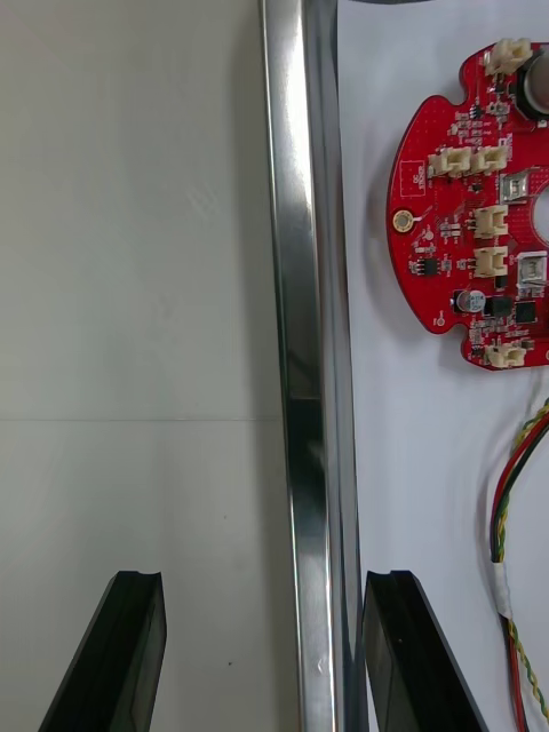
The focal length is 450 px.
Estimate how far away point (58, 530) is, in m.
0.161
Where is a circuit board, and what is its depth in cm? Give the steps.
Position in the image: (462, 201)
Opposite edges: (467, 60), (467, 359)
Size in pixels = 359 - 60 = 299 px
Physical size ~ 8.2 cm
Distance from the camera = focal length * physical size / size in pixels = 450 * 8.2 / 299 = 12.3 cm
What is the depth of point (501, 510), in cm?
15.1
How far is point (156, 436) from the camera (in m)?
0.155
